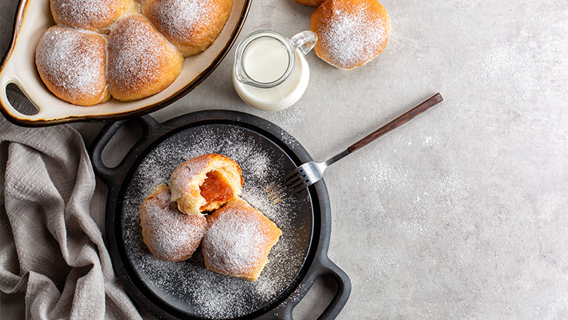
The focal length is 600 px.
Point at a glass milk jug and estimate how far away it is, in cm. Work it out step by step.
Position in the image: (272, 69)
Edge pixels: (243, 100), (307, 31)
Apparent size = √((307 − 243)² + (100 − 31)²) = 94 px
Real size ≈ 9.0 cm
Distance = focal length × real size / apparent size = 600 × 9.0 / 94 = 57.4 cm
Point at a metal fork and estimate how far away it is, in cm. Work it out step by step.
Position in the image: (319, 167)
Edge pixels: (269, 196), (441, 95)
Apparent size = √((441 − 269)² + (196 − 95)²) = 199 px
Real size ≈ 19.8 cm
Distance = focal length × real size / apparent size = 600 × 19.8 / 199 = 59.7 cm
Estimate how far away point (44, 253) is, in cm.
59.7
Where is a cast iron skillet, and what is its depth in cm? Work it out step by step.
Position in the image: (182, 135)
Edge pixels: (92, 158), (349, 282)
Apparent size = √((349 − 92)² + (282 − 158)²) = 285 px
Real size ≈ 28.6 cm
Distance = focal length × real size / apparent size = 600 × 28.6 / 285 = 60.2 cm
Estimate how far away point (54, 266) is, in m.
0.601
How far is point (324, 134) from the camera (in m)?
0.623
